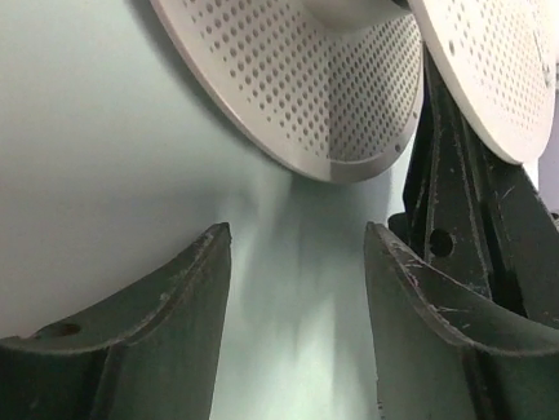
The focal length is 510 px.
the spot at pixel 0,207 camera range: 10.6 cm.
the spot at pixel 160,374 camera range: 8.3 cm.
the spot at pixel 105,292 camera range: 12.5 cm.
the spot at pixel 84,10 camera range: 12.0 cm.
the spot at pixel 115,31 camera range: 12.6 cm.
the spot at pixel 284,378 camera range: 17.7 cm.
viewer distance to the spot at pixel 65,229: 11.7 cm.
Distance (the spot at pixel 84,10, the spot at pixel 115,31): 0.9 cm.
